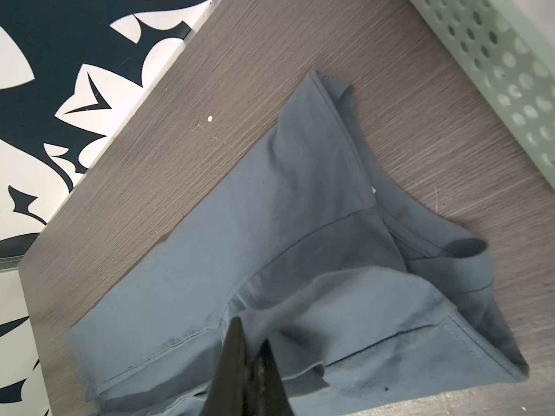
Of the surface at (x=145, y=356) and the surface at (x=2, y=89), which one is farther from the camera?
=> the surface at (x=145, y=356)
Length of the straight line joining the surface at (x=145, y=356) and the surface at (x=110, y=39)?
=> 43.2 cm
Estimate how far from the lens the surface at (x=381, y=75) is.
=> 21.5 cm
